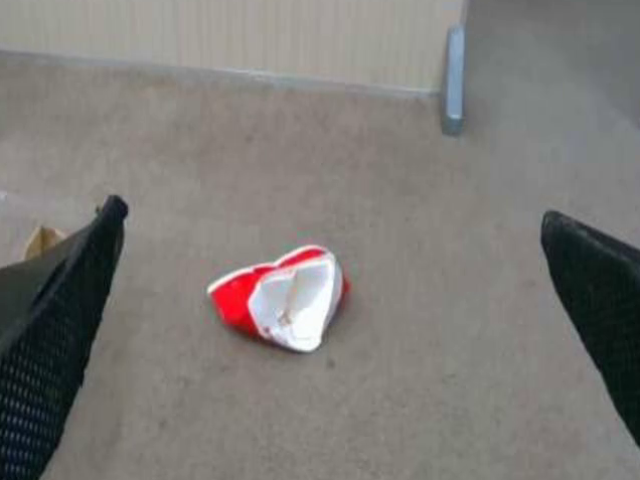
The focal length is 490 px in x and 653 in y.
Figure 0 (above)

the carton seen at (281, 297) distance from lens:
54.8 centimetres
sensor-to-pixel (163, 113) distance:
92.8 centimetres
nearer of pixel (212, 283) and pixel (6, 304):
pixel (6, 304)
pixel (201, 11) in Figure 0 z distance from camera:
101.2 centimetres
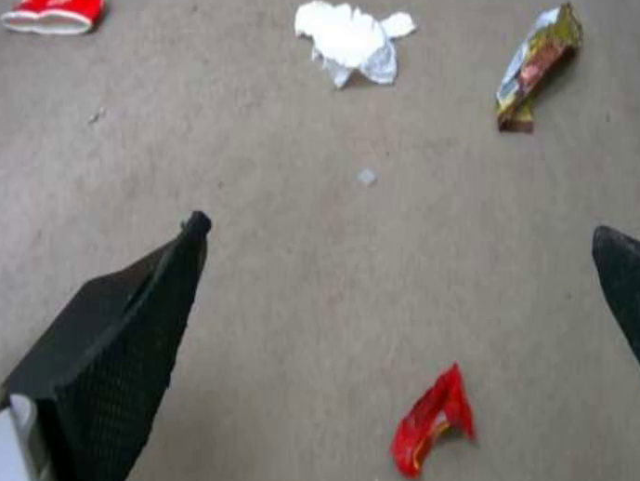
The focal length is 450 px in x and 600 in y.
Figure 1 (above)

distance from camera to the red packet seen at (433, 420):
32.5 centimetres
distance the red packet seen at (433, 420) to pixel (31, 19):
81.2 centimetres
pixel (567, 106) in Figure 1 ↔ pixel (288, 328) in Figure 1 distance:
37.8 centimetres
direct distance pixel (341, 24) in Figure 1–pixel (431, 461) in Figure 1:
47.6 centimetres
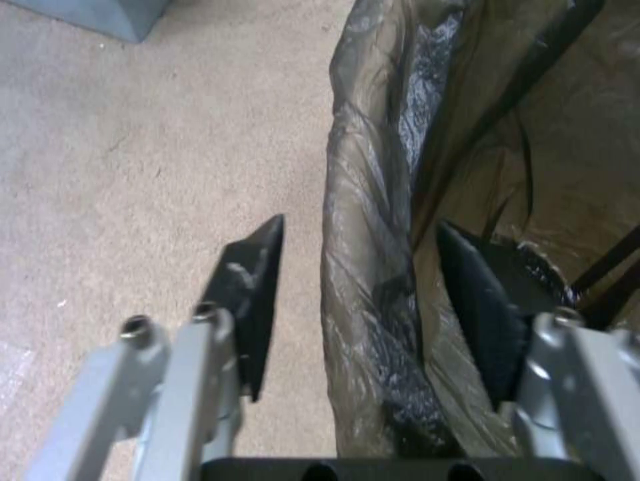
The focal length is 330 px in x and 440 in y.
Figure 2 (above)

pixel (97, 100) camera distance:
45.1 centimetres
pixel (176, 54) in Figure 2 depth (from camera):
48.0 centimetres
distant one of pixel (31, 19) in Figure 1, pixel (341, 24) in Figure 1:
pixel (31, 19) in Figure 1
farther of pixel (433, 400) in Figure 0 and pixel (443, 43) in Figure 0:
pixel (443, 43) in Figure 0
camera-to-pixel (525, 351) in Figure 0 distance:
57.8 centimetres
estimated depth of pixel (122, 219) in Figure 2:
38.5 centimetres
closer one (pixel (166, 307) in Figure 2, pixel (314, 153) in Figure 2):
pixel (166, 307) in Figure 2
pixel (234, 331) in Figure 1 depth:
41.5 centimetres
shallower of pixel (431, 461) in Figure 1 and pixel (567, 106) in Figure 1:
pixel (431, 461) in Figure 1
